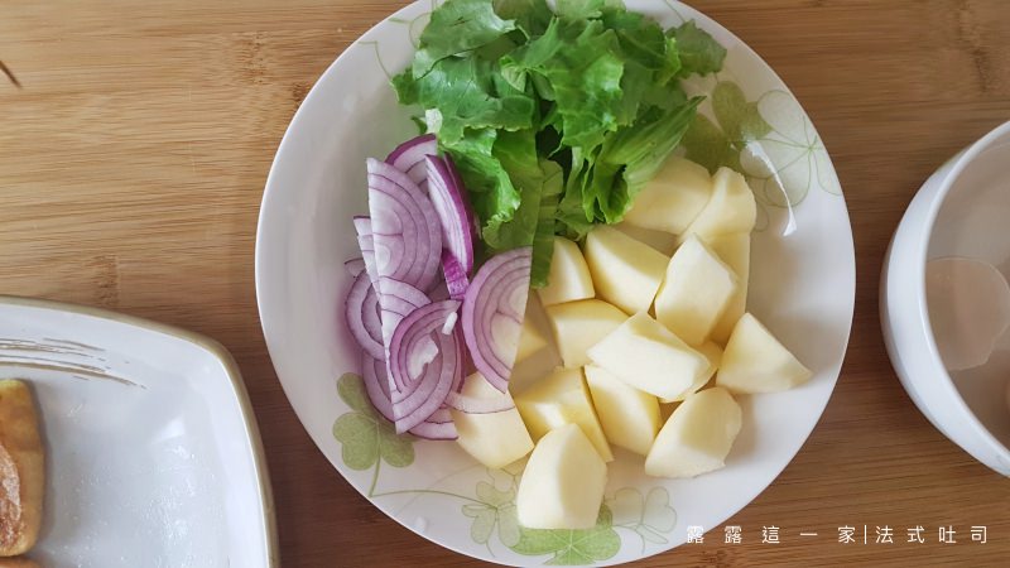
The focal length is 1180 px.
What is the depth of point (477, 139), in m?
0.417
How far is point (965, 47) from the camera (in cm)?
49.0
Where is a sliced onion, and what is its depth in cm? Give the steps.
Position in the image: (496, 313)
Edge pixels: (487, 381), (508, 251)
Span in the image = √((508 − 487)² + (381 − 251)²) = 132 px
Real span ≈ 4.8 cm
Depth = focal length × real span ÷ span in the image = 1180 × 4.8 ÷ 132 = 42.9 cm
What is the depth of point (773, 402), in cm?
43.7
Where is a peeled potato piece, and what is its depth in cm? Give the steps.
Position in the image: (562, 482)
Edge pixels: (546, 528), (580, 428)
Span in the image = √((580 − 546)² + (528 − 428)²) = 106 px
Real span ≈ 3.7 cm
Depth = focal length × real span ÷ span in the image = 1180 × 3.7 ÷ 106 = 41.2 cm
